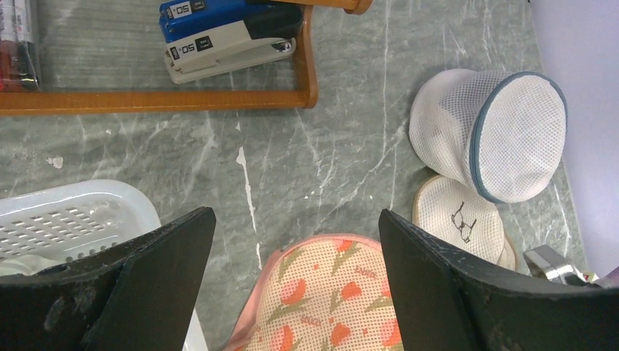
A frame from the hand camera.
Where would you grab the white basket seen at (63, 222), its right or left side, to pull it out toward the nearest side edge of the image?
a: right
b: left
b
If you kept only the pixel columns with index below width / 2, would the laundry bag seen at (488, 116) still be visible?
a: no
b: yes
a
